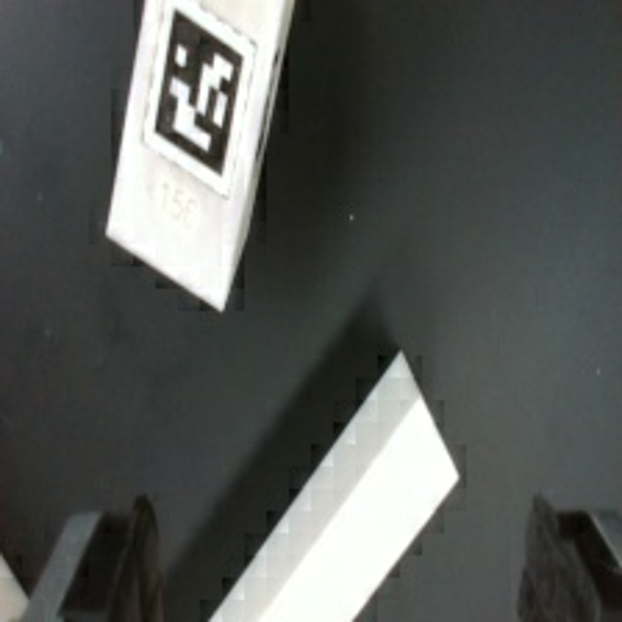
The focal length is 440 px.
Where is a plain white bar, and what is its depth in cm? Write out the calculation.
Position in the image: (348, 501)
Opposite edges: (303, 486), (401, 554)
Size in pixels = sqrt((401 - 303)**2 + (554 - 486)**2) = 119 px
Real size ~ 4.2 cm
Depth = focal length * real size / size in pixels = 440 * 4.2 / 119 = 15.5 cm
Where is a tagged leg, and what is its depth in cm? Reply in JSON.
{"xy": [201, 140], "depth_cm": 12.5}
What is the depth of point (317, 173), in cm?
15.9
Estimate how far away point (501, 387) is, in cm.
17.1
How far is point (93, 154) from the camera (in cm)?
15.7
